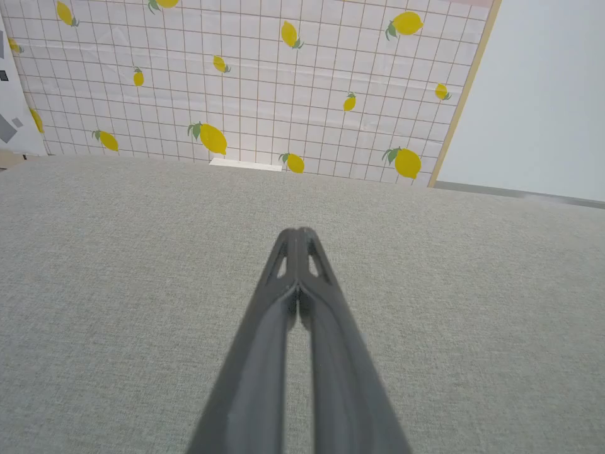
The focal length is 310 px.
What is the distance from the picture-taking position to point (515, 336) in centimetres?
22.6

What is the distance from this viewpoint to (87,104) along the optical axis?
804 mm

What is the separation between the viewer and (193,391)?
6.81 inches

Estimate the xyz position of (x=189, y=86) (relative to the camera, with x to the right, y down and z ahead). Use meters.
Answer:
(-0.291, -0.360, 0.773)

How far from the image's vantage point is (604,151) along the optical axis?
0.93 metres

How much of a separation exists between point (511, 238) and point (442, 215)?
0.07m

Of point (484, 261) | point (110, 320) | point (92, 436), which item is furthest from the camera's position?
point (484, 261)

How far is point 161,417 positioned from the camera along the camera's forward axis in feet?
0.53

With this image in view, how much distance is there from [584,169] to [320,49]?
0.88 metres

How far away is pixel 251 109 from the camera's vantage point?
800 mm

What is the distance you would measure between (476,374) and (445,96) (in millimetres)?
733

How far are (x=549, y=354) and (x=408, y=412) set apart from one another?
11.7 centimetres

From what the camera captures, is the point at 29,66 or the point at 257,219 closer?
the point at 257,219

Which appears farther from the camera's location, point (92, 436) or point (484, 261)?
point (484, 261)

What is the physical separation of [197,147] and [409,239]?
2.377 feet

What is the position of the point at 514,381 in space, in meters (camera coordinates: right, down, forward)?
(0.130, 0.095, 0.198)

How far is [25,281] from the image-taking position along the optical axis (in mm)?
218

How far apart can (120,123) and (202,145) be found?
23.8 centimetres

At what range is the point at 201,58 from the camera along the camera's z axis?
73.6cm

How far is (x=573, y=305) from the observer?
26.0 cm

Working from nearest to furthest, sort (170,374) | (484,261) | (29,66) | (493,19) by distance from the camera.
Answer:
(170,374) < (484,261) < (493,19) < (29,66)

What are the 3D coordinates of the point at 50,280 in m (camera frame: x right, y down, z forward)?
(-0.189, 0.040, 0.220)

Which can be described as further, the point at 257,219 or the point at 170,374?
the point at 257,219
